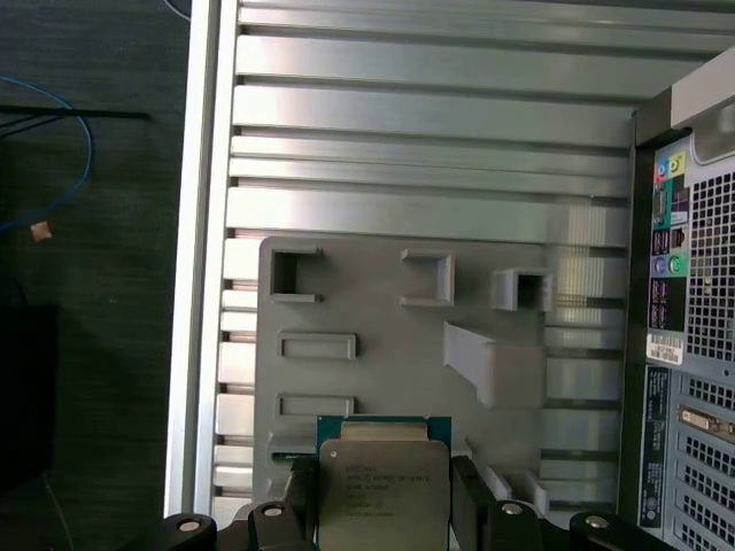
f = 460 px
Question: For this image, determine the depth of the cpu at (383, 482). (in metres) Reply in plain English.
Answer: The distance from the camera to the cpu at (383, 482) is 0.141 m.

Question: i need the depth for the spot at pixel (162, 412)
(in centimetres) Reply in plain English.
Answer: The camera sees the spot at pixel (162, 412) at a depth of 116.3 cm.

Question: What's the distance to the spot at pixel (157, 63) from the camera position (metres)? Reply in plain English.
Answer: From the lens, the spot at pixel (157, 63) is about 1.172 m away.

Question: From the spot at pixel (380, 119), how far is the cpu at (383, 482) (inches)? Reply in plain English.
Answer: The distance of the spot at pixel (380, 119) from the cpu at (383, 482) is about 11.0 in.

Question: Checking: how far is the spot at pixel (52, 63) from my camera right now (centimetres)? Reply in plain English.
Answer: The spot at pixel (52, 63) appears at a camera distance of 117.5 cm.

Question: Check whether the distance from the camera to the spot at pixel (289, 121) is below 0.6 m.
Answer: yep

